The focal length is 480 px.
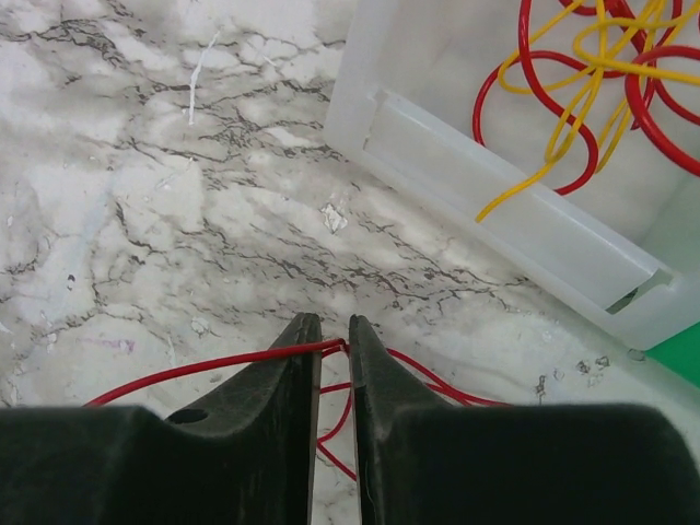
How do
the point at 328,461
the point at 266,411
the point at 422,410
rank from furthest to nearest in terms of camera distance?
1. the point at 328,461
2. the point at 266,411
3. the point at 422,410

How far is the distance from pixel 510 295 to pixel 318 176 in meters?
0.086

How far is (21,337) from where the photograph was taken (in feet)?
0.663

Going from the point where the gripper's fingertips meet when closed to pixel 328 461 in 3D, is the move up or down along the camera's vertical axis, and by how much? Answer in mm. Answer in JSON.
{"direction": "down", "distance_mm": 56}

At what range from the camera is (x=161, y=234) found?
19.5cm

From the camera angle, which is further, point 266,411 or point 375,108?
point 375,108

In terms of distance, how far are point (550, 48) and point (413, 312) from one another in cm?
10.7

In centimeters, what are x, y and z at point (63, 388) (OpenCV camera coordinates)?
(-12.1, 5.3, 19.8)

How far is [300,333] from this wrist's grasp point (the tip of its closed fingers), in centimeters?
2.6

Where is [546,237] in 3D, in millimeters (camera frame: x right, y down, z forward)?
(56, -7, 136)

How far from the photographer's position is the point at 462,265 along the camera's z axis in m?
0.178

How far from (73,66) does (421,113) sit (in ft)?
0.530

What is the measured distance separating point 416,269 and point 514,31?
0.314ft

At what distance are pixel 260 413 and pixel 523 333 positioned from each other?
127 millimetres

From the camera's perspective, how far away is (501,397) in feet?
0.568

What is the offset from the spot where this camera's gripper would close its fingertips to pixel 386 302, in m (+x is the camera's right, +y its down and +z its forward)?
(0.019, -0.005, 0.032)

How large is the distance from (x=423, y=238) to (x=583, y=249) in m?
0.061

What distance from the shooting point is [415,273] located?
0.590 ft

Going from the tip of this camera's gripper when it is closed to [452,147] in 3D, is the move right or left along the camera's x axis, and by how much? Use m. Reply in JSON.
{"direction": "right", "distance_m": 0.034}

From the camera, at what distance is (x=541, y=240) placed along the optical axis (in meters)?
0.137

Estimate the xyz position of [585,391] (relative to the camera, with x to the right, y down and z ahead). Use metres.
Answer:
(0.085, 0.046, 0.169)

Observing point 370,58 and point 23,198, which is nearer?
point 370,58

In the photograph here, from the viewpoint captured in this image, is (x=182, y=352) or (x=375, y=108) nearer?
(x=375, y=108)

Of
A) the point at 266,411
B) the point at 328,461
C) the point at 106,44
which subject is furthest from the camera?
the point at 106,44

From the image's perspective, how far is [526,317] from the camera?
0.174 metres

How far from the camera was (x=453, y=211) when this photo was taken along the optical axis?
0.146 meters

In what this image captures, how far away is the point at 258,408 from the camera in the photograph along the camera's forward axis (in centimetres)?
7.7
